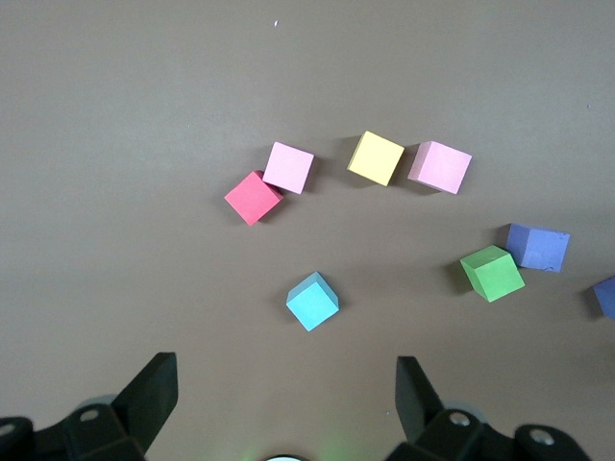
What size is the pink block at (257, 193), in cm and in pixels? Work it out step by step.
Actual size ≈ 6.2 cm
Edges: (237, 211), (268, 184)
Apparent size = √((268 - 237)² + (211 - 184)²) = 41 px
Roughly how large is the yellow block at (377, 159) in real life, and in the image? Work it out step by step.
Actual size ≈ 6.3 cm
Edges: (356, 149), (395, 167)
Apparent size = √((395 - 356)² + (167 - 149)²) = 43 px
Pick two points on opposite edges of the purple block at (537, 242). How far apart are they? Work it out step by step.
Actual size ≈ 6.3 cm
Edges: (533, 268), (540, 228)
Apparent size = √((540 - 533)² + (268 - 228)²) = 41 px
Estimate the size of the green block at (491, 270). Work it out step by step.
Actual size ≈ 7.7 cm
Edges: (481, 250), (503, 295)
Apparent size = √((503 - 481)² + (295 - 250)²) = 50 px
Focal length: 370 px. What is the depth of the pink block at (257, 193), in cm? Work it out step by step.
Depth = focal length · actual size / apparent size = 370 · 6.2 / 41 = 56.0 cm
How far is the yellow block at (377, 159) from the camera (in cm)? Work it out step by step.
Depth = focal length · actual size / apparent size = 370 · 6.3 / 43 = 54.2 cm
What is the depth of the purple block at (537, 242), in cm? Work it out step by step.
Depth = focal length · actual size / apparent size = 370 · 6.3 / 41 = 56.9 cm
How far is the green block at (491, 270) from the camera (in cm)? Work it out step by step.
Depth = focal length · actual size / apparent size = 370 · 7.7 / 50 = 57.0 cm
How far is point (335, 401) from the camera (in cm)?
67.7
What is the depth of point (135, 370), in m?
0.68
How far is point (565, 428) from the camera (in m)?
0.68
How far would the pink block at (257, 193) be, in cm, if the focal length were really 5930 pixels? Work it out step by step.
Depth = focal length · actual size / apparent size = 5930 · 6.2 / 41 = 896.7 cm
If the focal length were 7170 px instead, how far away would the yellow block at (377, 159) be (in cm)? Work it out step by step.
Depth = focal length · actual size / apparent size = 7170 · 6.3 / 43 = 1050.5 cm
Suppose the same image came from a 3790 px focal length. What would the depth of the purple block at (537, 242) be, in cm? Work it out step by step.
Depth = focal length · actual size / apparent size = 3790 · 6.3 / 41 = 582.4 cm
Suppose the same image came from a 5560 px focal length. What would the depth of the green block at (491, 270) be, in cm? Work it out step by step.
Depth = focal length · actual size / apparent size = 5560 · 7.7 / 50 = 856.2 cm
